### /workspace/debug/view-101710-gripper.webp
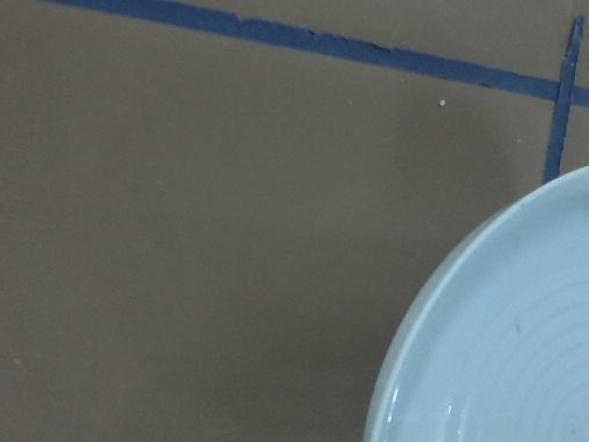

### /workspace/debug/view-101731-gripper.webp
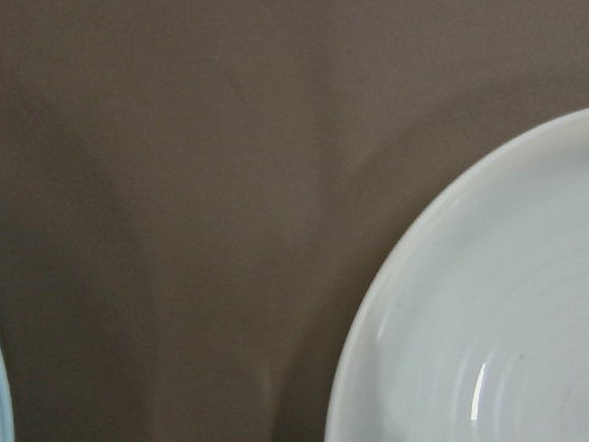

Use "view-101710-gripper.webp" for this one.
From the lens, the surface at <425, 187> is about 9.8 inches away.
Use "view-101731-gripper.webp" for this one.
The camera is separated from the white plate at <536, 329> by 6.0 inches.
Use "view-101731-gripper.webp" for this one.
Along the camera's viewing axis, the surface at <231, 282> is 5.8 inches out.
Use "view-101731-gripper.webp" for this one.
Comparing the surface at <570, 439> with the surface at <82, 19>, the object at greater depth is the surface at <570, 439>.
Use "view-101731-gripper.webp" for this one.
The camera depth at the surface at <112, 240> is 5.6 inches.
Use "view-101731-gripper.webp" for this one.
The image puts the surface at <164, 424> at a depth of 5.8 inches.
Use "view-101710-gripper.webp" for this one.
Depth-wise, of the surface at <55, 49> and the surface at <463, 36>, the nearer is the surface at <55, 49>.
